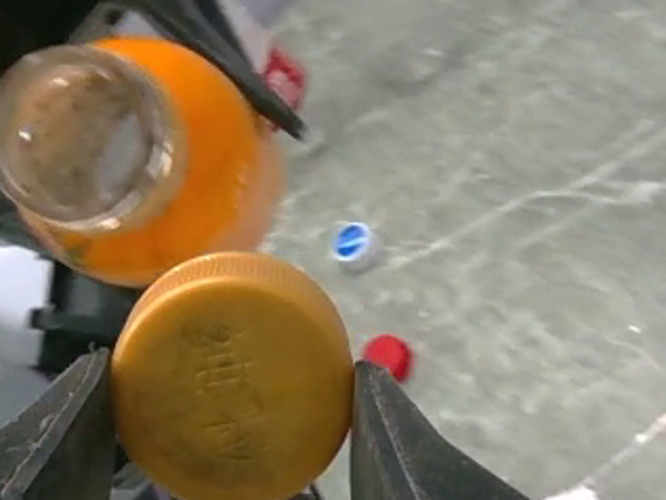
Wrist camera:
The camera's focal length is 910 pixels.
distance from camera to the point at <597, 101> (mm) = 578
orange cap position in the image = <230, 377>
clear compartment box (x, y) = No clear compartment box in this image
